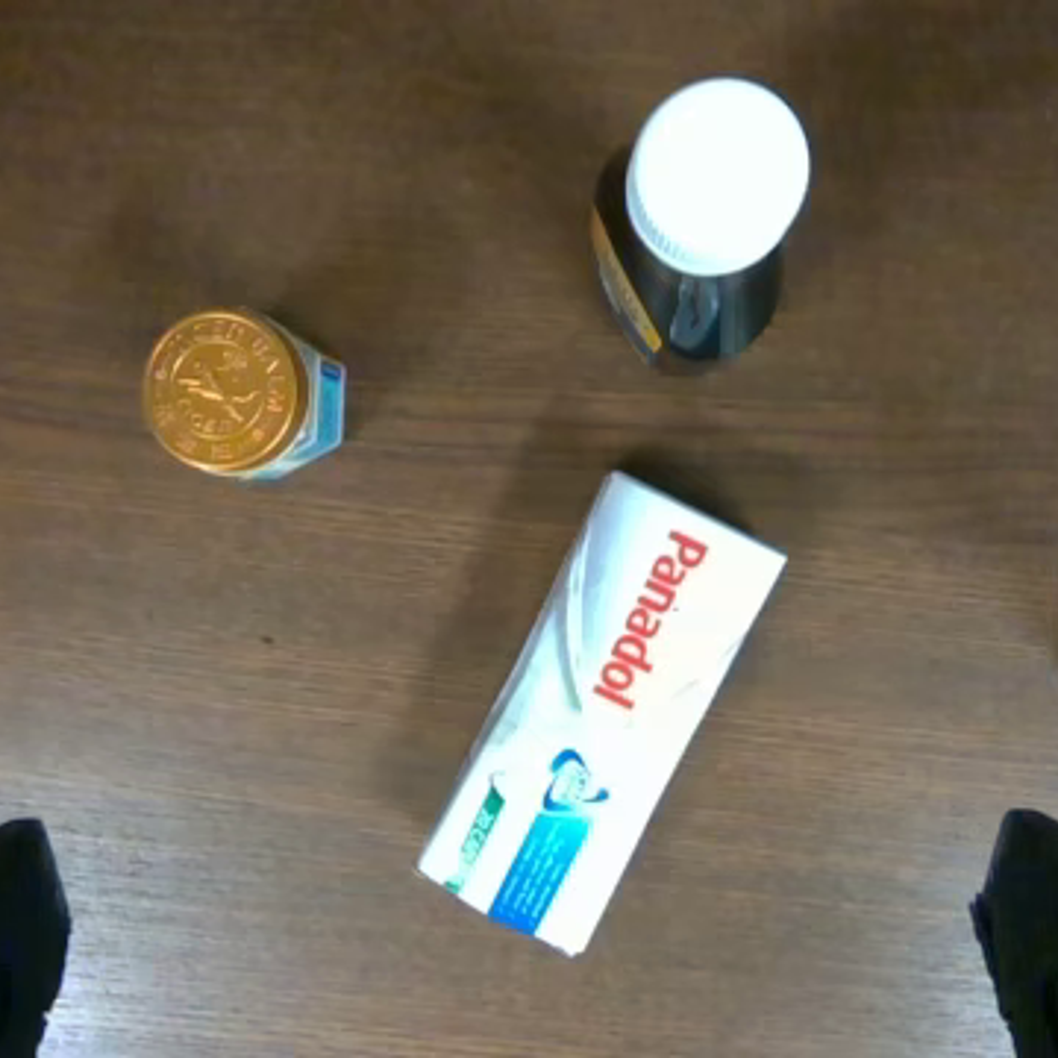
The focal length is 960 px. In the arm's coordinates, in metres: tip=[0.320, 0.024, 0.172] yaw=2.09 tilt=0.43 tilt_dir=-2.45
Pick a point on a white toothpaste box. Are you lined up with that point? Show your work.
White toothpaste box: pixel (662, 586)
Where the gripper would land: (573, 640)
Gap right in the image ≈ 0.022 m
Gap up in the image ≈ 0.014 m
Image right, in the arm's axes = (cos(yaw), sin(yaw)) = (cos(2.09), sin(2.09)) = (-0.496, 0.868)
Image up, in the arm's axes = (-sin(yaw), cos(yaw)) = (-0.868, -0.496)
Move = gap right * image right + gap up * image up = 0.022 * (-0.496, 0.868) + 0.014 * (-0.868, -0.496) = (-0.023, 0.012) m
Target = tip + move = (0.320, 0.024) + (-0.023, 0.012) = (0.297, 0.036) m
Distance to move = sqrt((-0.023)^2 + 0.012^2) = 0.026 m
Lined up (within 0.02 m)? 0.026 >= 0.02, so no
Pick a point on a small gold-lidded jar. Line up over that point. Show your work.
Small gold-lidded jar: pixel (245, 392)
Where the gripper would land: (573, 640)
Gap right in the image ≈ -0.078 m
Gap up in the image ≈ 0.061 m
Image right, in the arm's axes = (cos(yaw), sin(yaw)) = (cos(2.09), sin(2.09)) = (-0.496, 0.868)
Image up, in the arm's axes = (-sin(yaw), cos(yaw)) = (-0.868, -0.496)
Move = gap right * image right + gap up * image up = -0.078 * (-0.496, 0.868) + 0.061 * (-0.868, -0.496) = (-0.014, -0.098) m
Target = tip + move = (0.320, 0.024) + (-0.014, -0.098) = (0.306, -0.074) m
Distance to move = sqrt((-0.014)^2 + (-0.098)^2) = 0.099 m
Lined up before moving (within 0.02 m)? 0.099 >= 0.02, so no
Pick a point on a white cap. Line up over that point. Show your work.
White cap: pixel (721, 148)
Where the gripper would land: (573, 640)
Gap right in the image ≈ 0.026 m
Gap up in the image ≈ 0.097 m
Image right, in the arm's axes = (cos(yaw), sin(yaw)) = (cos(2.09), sin(2.09)) = (-0.496, 0.868)
Image up, in the arm's axes = (-sin(yaw), cos(yaw)) = (-0.868, -0.496)
Move = gap right * image right + gap up * image up = 0.026 * (-0.496, 0.868) + 0.097 * (-0.868, -0.496) = (-0.097, -0.026) m
Target = tip + move = (0.320, 0.024) + (-0.097, -0.026) = (0.223, -0.002) m
Distance to move = sqrt((-0.097)^2 + (-0.026)^2) = 0.100 m
Lined up before moving (within 0.02 m)? 0.100 >= 0.02, so no
